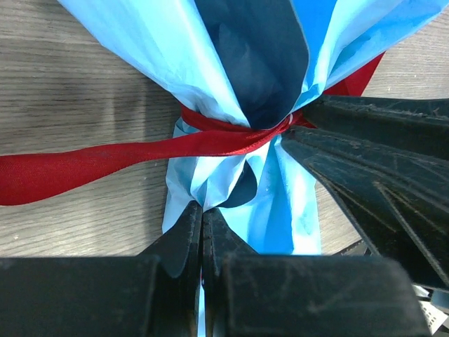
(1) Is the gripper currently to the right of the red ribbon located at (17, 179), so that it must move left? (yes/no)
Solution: Yes
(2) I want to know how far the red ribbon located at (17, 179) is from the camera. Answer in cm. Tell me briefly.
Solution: Around 11.1 cm.
